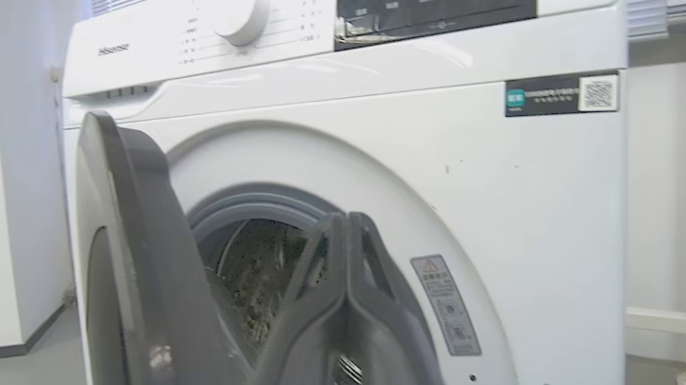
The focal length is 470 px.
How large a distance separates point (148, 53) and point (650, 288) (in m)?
1.057

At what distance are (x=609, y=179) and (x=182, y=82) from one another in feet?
1.008

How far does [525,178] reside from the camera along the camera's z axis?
0.288 m

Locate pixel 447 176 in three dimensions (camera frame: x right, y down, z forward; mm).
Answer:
(68, -11, 307)

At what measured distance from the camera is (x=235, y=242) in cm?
44.6

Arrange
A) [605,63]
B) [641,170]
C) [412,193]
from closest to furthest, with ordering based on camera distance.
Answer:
[605,63], [412,193], [641,170]

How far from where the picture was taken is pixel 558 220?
283mm

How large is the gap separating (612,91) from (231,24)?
251mm

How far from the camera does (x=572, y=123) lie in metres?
0.272

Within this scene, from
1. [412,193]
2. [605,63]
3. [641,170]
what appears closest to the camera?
[605,63]

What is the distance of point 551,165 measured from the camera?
27.9cm

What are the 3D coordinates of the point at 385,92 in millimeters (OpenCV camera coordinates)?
(29, -68, 312)

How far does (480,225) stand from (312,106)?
0.456ft

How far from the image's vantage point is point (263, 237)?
43.0 cm

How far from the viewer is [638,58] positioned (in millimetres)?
942

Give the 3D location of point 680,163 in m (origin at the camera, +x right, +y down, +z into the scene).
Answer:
(0.677, -0.059, 0.940)

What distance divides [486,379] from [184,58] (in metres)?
0.322

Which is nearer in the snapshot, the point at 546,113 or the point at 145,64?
the point at 546,113

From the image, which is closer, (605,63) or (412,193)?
(605,63)

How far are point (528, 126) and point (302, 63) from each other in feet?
0.516

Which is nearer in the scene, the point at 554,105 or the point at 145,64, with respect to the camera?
the point at 554,105

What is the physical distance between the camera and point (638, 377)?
1027 millimetres

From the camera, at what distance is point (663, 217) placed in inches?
38.15
